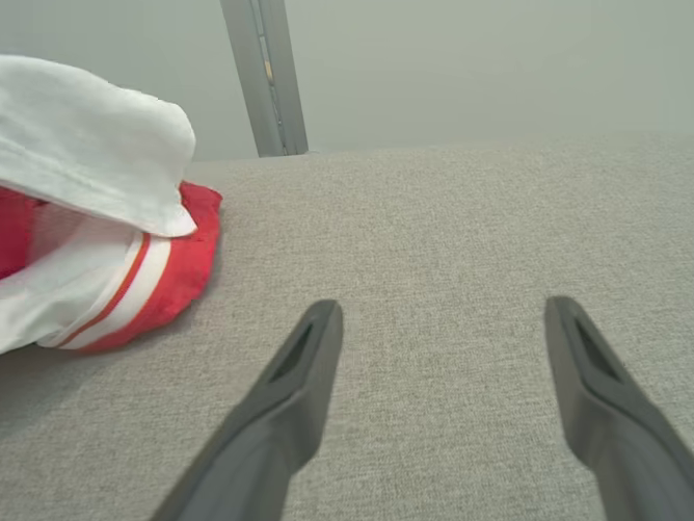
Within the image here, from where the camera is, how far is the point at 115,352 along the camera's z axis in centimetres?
25.8

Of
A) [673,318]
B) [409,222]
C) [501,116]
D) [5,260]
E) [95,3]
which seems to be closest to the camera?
[673,318]

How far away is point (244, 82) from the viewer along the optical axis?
730mm

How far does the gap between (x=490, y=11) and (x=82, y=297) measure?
0.636m

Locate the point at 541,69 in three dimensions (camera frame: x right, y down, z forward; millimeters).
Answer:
(281, -277, 716)

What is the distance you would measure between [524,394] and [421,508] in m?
0.066

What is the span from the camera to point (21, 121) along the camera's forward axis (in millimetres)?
218

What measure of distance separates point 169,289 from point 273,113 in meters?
0.540

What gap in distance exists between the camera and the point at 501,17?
2.227ft

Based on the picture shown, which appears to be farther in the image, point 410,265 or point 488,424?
point 410,265

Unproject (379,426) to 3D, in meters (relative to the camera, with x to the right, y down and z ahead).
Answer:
(0.013, 0.068, 0.207)

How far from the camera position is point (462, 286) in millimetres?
270

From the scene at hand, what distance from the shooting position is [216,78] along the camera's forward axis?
28.51 inches

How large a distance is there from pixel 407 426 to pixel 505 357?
2.26 inches

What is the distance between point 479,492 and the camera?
181 mm

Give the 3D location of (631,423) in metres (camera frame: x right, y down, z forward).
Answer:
(0.041, 0.024, 0.069)

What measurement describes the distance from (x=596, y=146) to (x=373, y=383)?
12.92 inches

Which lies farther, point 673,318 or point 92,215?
point 92,215

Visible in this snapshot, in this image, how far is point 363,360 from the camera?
9.29 inches

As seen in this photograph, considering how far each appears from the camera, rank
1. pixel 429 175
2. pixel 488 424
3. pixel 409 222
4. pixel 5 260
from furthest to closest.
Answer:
pixel 429 175
pixel 409 222
pixel 5 260
pixel 488 424

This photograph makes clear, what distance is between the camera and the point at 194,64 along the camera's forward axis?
2.341 ft

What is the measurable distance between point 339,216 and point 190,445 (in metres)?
0.175
